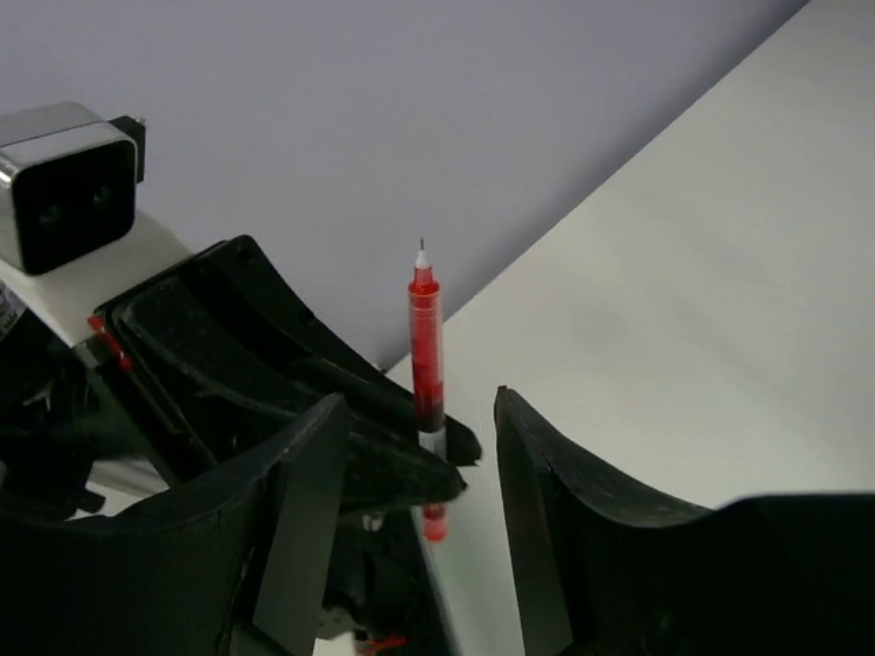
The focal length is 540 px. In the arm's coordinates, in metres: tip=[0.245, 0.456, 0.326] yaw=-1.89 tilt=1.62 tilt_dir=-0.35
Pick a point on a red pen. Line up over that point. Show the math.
Red pen: pixel (424, 290)
Spot straight below the gripper: (724, 634)
Gap right in the picture: about 0.013 m (measured in the arm's xy plane; from this camera angle, the point appears left of the landing spot)
Gap up in the picture: about 0.022 m
Picture right, in the arm's axes = (cos(yaw), sin(yaw)) = (cos(-1.89), sin(-1.89)) = (-0.314, -0.949)
Picture up, in the arm's axes = (-sin(yaw), cos(yaw)) = (0.949, -0.314)
Move = gap right * picture right + gap up * picture up = 0.013 * (-0.314, -0.949) + 0.022 * (0.949, -0.314) = (0.017, -0.019) m
Goal = tip + move = (0.245, 0.456) + (0.017, -0.019) = (0.262, 0.437) m
Distance to move = sqrt(0.017^2 + (-0.019)^2) = 0.025 m
Already lined up (within 0.02 m)? 0.025 >= 0.02, so no
